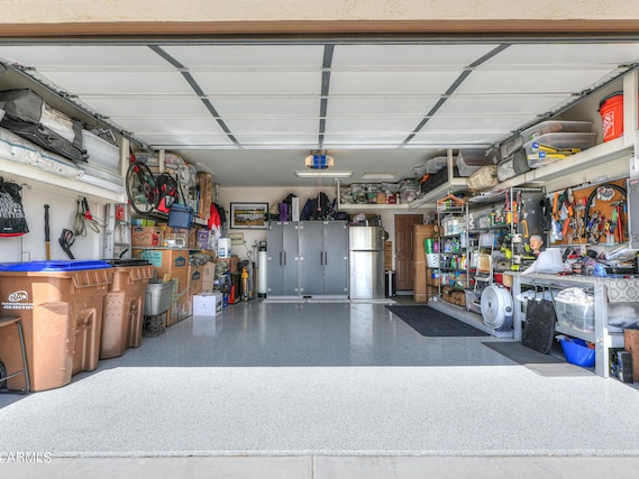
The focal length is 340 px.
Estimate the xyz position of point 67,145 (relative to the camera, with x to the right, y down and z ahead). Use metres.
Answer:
(-2.54, -0.96, 3.49)

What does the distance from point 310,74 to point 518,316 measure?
3.76 m

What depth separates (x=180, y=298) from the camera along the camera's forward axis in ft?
18.3

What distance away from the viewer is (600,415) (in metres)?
2.24

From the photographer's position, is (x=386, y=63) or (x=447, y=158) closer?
(x=386, y=63)

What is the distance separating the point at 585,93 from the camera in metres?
3.28

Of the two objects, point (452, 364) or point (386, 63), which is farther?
point (452, 364)

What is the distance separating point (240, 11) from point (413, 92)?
2092 millimetres

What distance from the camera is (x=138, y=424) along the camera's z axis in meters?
2.22

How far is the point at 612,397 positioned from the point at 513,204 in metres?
2.68

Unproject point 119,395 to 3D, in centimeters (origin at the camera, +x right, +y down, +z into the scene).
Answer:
(-155, 122, 267)

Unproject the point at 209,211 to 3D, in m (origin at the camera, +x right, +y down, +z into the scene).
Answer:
(-2.43, -0.62, 7.53)

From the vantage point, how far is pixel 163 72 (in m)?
2.95

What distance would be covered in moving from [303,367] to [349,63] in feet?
9.12

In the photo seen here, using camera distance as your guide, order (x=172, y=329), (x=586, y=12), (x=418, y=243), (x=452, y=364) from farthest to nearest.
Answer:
1. (x=418, y=243)
2. (x=172, y=329)
3. (x=452, y=364)
4. (x=586, y=12)

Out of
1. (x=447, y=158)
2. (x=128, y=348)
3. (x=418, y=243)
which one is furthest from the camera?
(x=418, y=243)

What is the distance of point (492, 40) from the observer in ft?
5.81

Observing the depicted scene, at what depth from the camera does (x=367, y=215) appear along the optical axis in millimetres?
9164

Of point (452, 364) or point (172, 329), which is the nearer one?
point (452, 364)

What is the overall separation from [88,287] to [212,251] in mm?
4290

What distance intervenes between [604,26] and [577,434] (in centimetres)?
230

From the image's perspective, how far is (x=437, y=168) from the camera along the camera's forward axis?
6.34 m

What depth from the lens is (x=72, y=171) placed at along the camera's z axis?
3.55 metres
